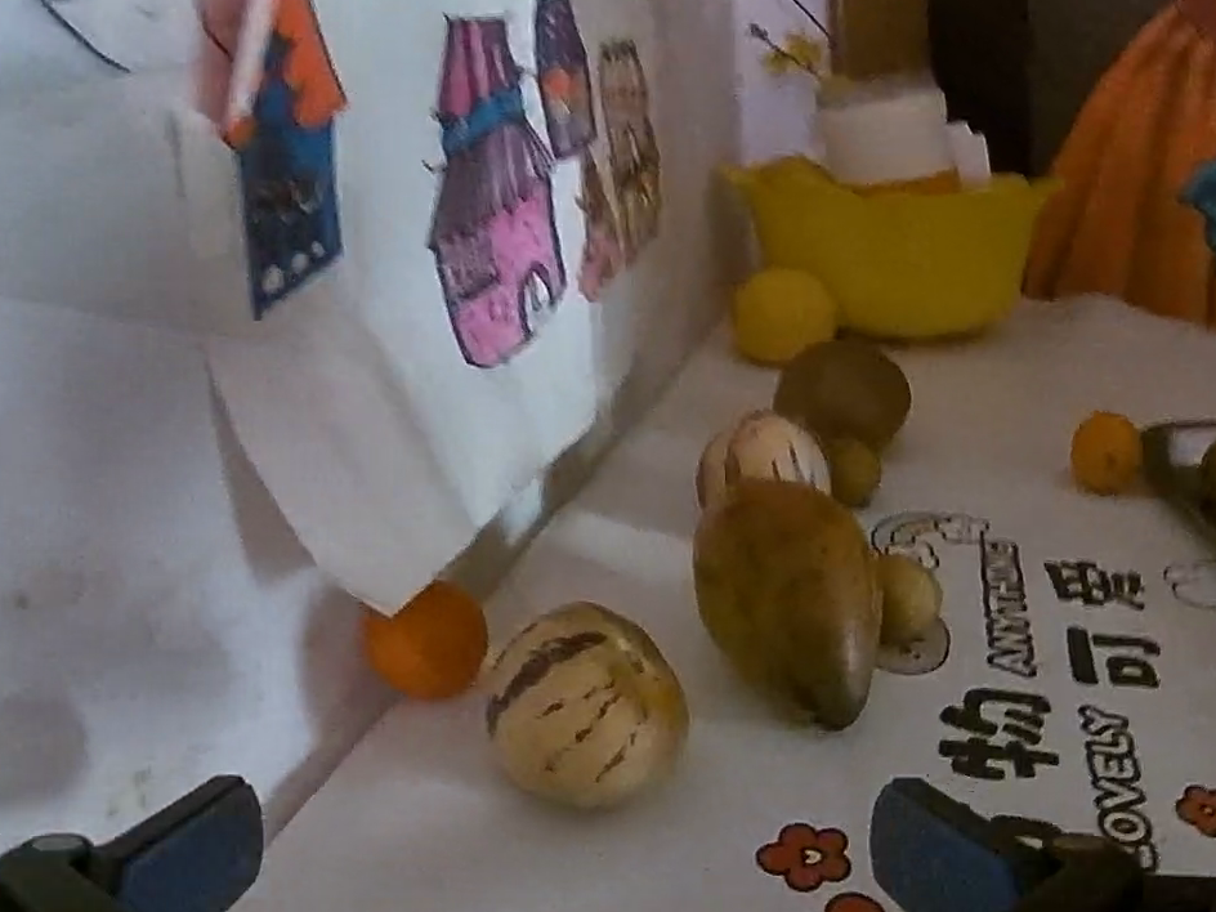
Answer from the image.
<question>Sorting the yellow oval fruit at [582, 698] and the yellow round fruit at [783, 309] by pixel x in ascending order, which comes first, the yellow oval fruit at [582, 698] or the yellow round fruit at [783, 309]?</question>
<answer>the yellow oval fruit</answer>
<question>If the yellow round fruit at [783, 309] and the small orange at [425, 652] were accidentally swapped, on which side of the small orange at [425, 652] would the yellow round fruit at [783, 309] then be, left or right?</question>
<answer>left</answer>
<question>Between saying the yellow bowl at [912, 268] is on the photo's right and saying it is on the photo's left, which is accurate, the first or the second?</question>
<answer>the first</answer>
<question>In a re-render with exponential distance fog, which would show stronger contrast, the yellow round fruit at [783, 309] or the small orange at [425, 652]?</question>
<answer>the small orange</answer>
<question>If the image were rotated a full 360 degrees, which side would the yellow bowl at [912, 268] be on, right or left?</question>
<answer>right</answer>
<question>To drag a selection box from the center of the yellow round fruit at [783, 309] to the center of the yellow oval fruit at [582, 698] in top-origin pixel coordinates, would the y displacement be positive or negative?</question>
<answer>positive</answer>
